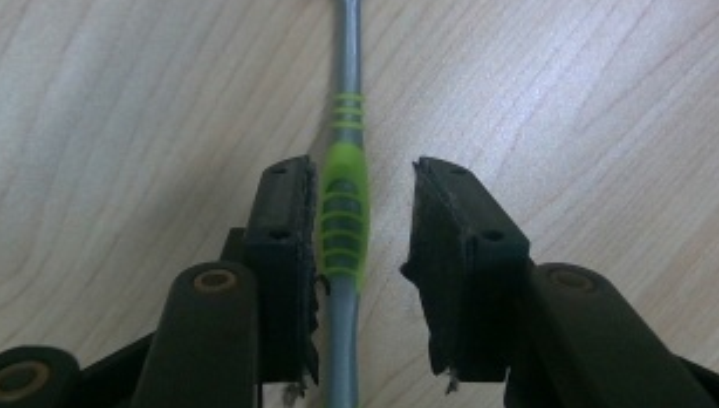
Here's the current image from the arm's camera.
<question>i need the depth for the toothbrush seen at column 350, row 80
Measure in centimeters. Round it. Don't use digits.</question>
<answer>Thirteen centimetres</answer>
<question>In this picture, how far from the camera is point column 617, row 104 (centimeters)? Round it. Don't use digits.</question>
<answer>Fourteen centimetres</answer>
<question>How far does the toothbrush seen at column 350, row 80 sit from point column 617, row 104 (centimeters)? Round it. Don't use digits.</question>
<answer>Seven centimetres</answer>
